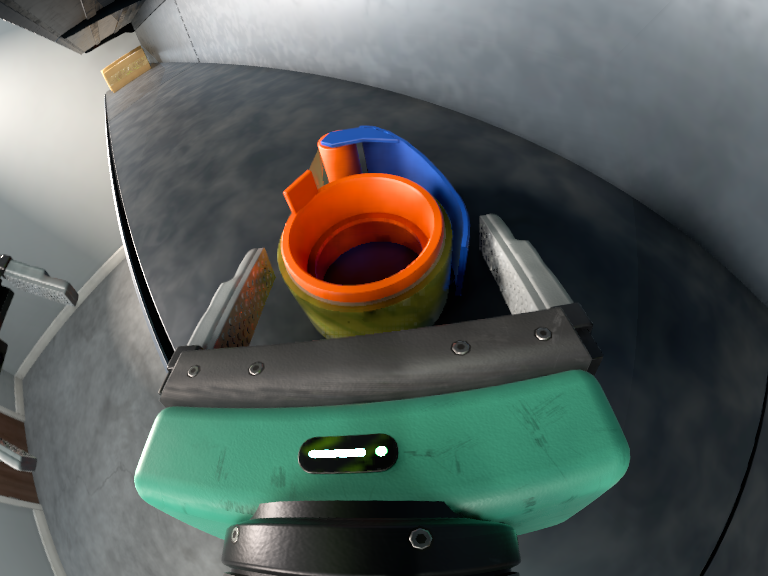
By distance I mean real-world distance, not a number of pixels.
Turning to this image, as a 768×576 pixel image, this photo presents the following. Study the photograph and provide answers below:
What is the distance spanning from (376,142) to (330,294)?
4.90 inches

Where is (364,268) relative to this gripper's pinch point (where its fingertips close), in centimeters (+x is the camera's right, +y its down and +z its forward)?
(-0.6, 0.9, 3.5)

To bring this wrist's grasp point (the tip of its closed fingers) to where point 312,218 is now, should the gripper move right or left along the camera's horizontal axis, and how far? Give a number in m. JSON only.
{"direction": "left", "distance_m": 0.032}

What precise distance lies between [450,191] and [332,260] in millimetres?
88

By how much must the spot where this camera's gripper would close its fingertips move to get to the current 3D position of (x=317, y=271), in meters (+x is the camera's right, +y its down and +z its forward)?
(-0.033, 0.011, 0.025)

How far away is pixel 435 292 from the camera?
0.145 metres

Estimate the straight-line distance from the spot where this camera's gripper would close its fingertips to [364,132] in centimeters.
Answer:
8.3

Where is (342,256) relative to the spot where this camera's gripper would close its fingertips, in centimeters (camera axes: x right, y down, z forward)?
(-2.0, 0.1, 4.2)

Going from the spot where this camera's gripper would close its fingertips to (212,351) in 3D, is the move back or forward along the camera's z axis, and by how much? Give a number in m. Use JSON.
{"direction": "back", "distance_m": 0.081}

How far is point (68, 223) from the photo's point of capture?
1555mm

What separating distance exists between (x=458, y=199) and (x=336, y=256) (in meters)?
0.090

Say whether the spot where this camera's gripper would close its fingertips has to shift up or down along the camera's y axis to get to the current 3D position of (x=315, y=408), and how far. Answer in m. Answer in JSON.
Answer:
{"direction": "down", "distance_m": 0.047}

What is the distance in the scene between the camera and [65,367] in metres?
1.581

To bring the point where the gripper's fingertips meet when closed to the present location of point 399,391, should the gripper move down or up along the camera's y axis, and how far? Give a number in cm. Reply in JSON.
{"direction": "down", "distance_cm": 4.3}

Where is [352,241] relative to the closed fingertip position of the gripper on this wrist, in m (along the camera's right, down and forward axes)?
(-0.014, -0.008, 0.041)

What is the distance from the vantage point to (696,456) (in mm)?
105

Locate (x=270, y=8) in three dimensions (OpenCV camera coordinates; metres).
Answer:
(-0.182, -0.447, 0.358)

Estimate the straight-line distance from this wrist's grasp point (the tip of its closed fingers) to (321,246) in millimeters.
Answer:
32

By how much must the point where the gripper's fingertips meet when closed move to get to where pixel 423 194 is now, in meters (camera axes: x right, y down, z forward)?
(0.025, -0.025, -0.010)

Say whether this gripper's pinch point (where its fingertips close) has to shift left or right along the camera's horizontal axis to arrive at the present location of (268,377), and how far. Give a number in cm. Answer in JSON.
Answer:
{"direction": "left", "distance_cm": 2.2}
